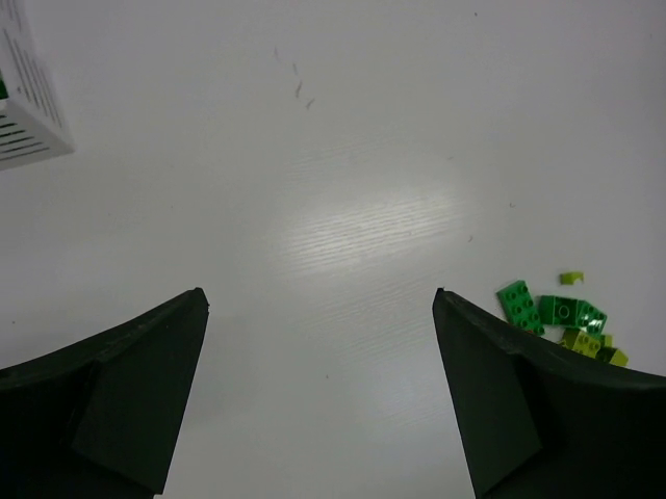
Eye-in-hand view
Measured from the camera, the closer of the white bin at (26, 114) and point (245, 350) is the white bin at (26, 114).
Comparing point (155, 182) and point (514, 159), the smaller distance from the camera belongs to point (155, 182).
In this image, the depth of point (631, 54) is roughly 19.9 in.
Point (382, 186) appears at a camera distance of 16.0 in.
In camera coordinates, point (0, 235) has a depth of 12.6 in.
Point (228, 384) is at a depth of 14.1 in.
